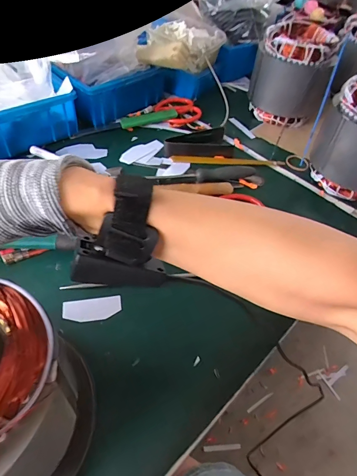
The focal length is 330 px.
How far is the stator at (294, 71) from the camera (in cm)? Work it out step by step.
Opposite edges: (308, 21), (274, 124)
True size ~ 23.0 cm
Size in pixels = sqrt((308 - 274)**2 + (124 - 21)**2) = 108 px
Depth = focal length * true size / size in pixels = 330 * 23.0 / 108 = 70.3 cm
